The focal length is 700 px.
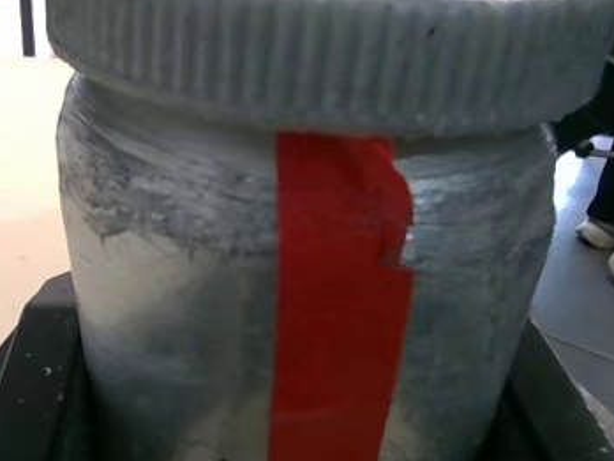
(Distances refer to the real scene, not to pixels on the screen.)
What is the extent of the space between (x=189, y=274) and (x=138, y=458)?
0.021m

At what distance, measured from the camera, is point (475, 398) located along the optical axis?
0.065 metres

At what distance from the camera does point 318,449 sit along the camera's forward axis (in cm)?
6.1

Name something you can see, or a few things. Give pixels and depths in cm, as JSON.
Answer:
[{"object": "silvery jar", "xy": [173, 396], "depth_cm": 6.0}]

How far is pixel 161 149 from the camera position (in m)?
0.055

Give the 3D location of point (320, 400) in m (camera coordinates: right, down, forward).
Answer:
(0.001, 0.014, 0.059)

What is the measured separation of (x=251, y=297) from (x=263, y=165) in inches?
0.42

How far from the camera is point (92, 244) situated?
2.35 inches

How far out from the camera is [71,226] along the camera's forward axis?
6.2 cm

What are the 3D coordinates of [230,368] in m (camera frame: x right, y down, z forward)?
(-0.006, 0.011, 0.058)

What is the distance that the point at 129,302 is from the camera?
5.9 centimetres

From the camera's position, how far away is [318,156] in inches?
2.14

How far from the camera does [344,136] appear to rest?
5.4cm
